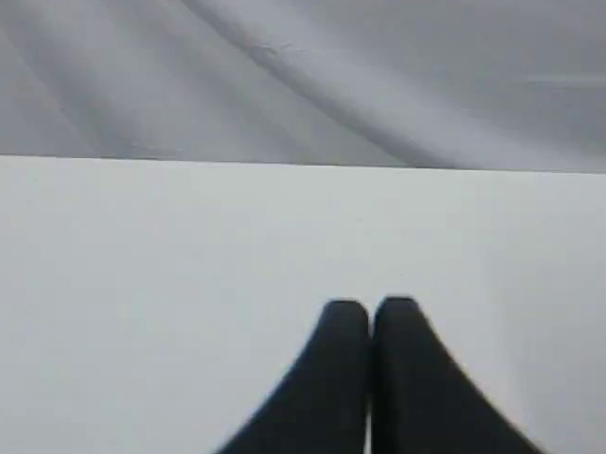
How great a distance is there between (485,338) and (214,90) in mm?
778

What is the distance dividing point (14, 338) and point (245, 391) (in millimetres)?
137

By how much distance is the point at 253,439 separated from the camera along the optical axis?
8.2 cm

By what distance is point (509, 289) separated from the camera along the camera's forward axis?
523mm

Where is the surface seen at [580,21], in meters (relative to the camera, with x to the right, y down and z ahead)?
(0.359, -0.266, 1.058)

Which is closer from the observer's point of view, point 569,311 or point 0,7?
point 569,311

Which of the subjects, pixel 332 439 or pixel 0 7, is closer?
pixel 332 439

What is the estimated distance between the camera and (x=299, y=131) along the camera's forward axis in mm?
1204

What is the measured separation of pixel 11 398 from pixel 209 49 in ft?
2.557

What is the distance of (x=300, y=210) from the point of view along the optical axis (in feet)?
2.020

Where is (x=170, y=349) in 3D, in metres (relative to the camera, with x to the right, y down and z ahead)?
(-0.071, 0.066, 0.471)

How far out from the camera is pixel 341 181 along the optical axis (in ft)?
2.157

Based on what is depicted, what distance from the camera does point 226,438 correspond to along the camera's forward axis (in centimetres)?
41.3

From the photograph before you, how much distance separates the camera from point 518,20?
3.499 ft

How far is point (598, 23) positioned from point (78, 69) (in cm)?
70.1

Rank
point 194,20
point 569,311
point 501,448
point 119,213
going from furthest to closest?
point 194,20
point 119,213
point 569,311
point 501,448

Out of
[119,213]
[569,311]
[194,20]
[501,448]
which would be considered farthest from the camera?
[194,20]

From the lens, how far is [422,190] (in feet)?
2.116

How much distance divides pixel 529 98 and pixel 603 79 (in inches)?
3.98

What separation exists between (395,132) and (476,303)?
0.698 metres

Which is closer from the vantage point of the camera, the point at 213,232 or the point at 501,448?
the point at 501,448

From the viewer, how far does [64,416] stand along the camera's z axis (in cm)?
42.7

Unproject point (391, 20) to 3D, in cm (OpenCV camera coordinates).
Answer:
(11.6, -27.3, 109.1)
